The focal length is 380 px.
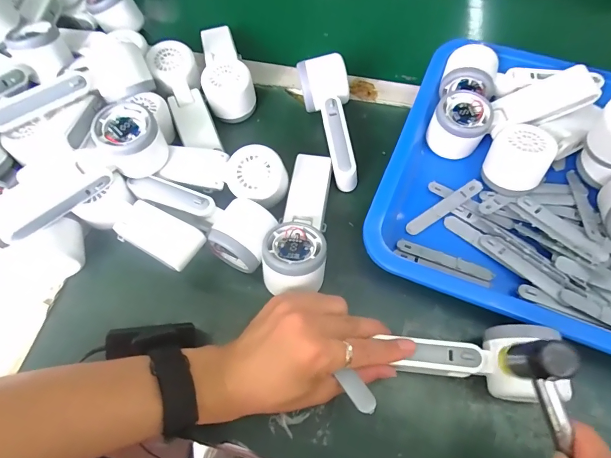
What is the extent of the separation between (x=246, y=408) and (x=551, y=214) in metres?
0.346

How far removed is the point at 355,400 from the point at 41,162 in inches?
14.88

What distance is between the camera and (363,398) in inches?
10.94

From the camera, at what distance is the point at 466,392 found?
32.9 cm

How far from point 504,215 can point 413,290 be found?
0.421 feet

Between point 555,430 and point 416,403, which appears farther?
point 416,403

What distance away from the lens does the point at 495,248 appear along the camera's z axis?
374 millimetres

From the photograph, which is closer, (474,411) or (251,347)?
(251,347)

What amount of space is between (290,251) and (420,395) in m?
0.167

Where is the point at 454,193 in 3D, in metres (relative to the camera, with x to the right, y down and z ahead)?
(0.159, -0.038, 0.404)

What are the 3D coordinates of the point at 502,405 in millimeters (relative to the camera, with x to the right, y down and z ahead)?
(169, 151, 324)

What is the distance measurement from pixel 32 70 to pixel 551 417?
609 millimetres

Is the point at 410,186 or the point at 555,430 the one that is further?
the point at 410,186

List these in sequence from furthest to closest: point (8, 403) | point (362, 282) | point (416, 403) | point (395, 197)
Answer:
point (395, 197) > point (362, 282) > point (416, 403) > point (8, 403)

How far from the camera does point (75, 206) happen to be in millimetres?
364

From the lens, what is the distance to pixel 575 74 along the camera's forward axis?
394 mm

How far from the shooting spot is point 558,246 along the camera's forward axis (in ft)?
1.216

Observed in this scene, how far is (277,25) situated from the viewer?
0.791 metres

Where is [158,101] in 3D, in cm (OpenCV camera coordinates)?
(-16.5, -14.3, 42.4)

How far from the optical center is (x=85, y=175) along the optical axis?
35.6 cm

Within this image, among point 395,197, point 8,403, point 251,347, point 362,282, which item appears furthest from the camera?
point 395,197

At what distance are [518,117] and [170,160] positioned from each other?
1.242 feet

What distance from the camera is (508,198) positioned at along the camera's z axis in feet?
1.309
